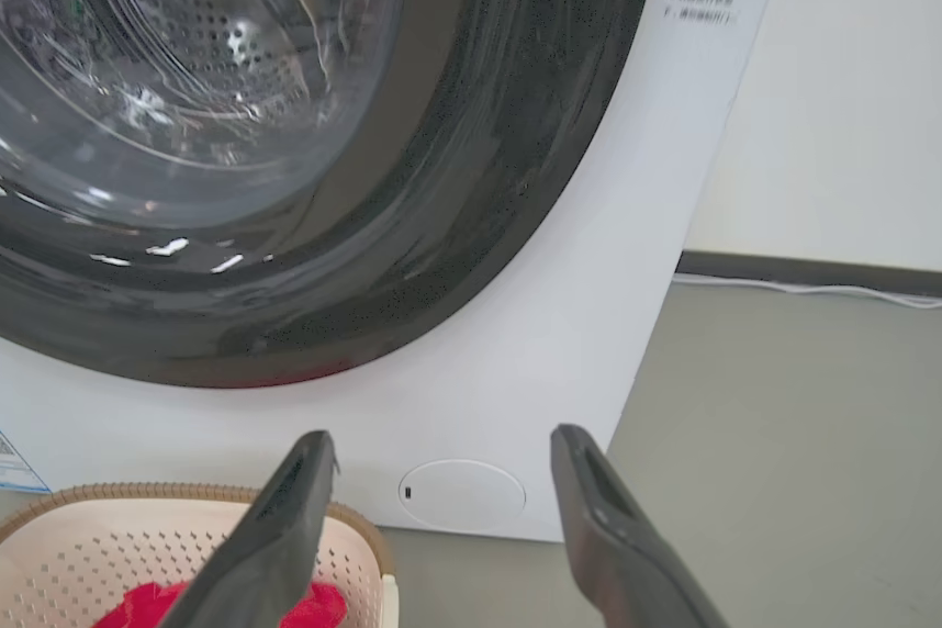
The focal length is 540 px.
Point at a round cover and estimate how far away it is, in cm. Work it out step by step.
Location: (461, 496)
Edges: (401, 496), (525, 496)
Span in the image = 525 − 401 = 124 px
True span ≈ 11.5 cm
Depth = focal length × true span / span in the image = 540 × 11.5 / 124 = 50.1 cm
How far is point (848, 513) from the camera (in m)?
0.564
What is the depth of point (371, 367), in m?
0.398
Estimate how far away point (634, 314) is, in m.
0.345
